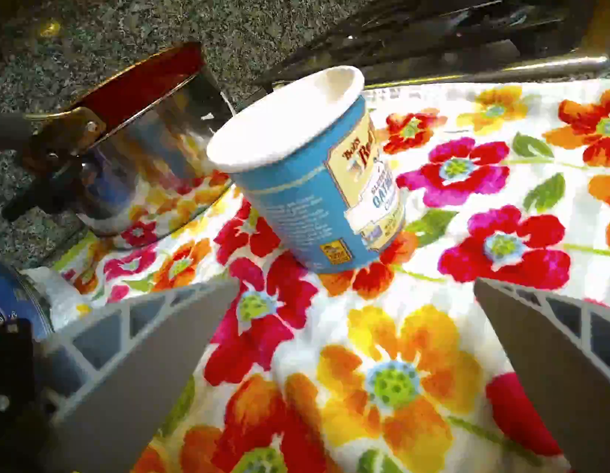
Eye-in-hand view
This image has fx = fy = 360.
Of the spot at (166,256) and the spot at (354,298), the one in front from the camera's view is the spot at (354,298).
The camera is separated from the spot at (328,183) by 16 cm.
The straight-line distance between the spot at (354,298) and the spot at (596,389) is 12 cm.
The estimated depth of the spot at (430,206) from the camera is 19 cm.
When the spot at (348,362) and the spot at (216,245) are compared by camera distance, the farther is the spot at (216,245).
